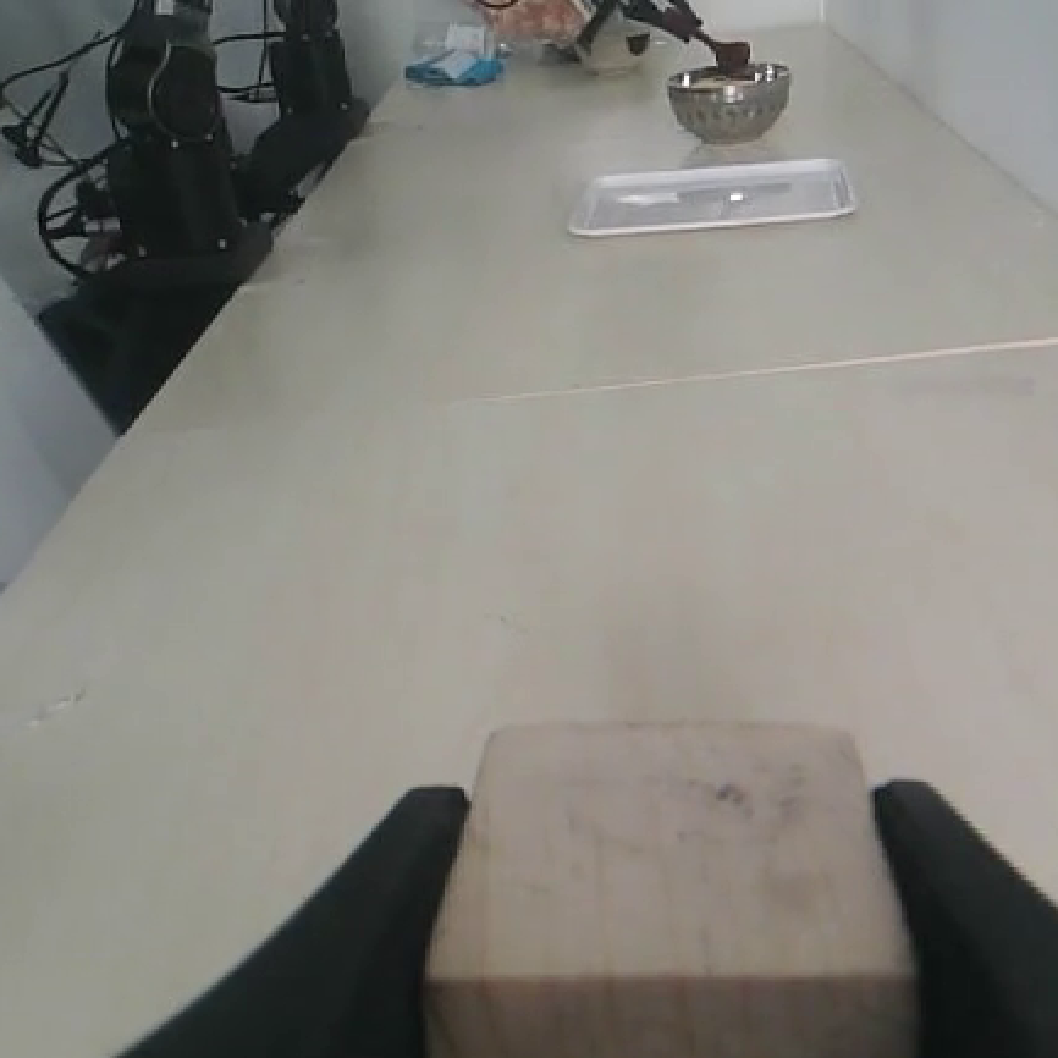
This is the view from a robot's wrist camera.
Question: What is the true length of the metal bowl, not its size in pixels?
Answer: Approximately 0.126 m

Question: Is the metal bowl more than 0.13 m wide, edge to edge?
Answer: No

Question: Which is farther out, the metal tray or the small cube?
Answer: The metal tray

